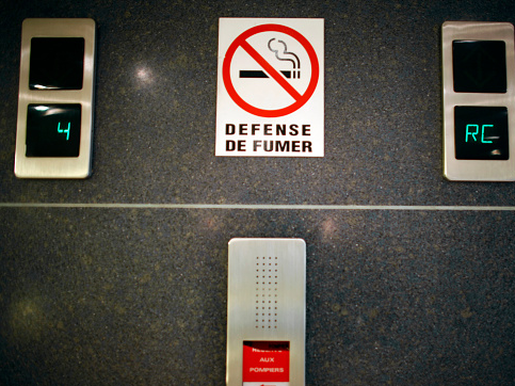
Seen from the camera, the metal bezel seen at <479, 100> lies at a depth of 55.8 cm.
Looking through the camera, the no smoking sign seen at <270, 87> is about 56.5 cm away.
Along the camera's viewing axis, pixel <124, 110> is 57.7 cm out.
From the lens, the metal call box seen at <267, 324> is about 53.5 cm away.
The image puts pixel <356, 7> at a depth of 58.1 cm.
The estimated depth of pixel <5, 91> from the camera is 58.3 cm.
